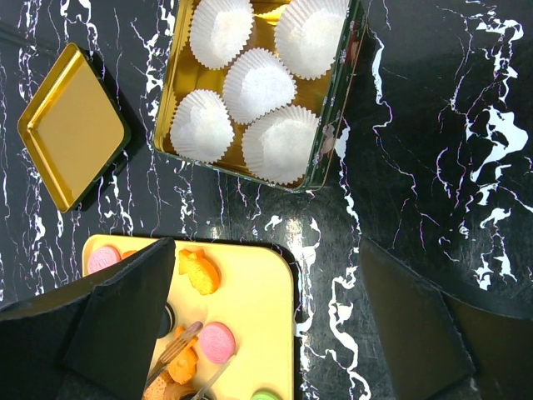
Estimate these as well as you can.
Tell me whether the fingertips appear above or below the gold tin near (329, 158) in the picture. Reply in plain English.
The fingertips appear below the gold tin near (329, 158) in the picture.
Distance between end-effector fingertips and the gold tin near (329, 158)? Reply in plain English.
The distance separating the gold tin near (329, 158) from the fingertips is 171 mm.
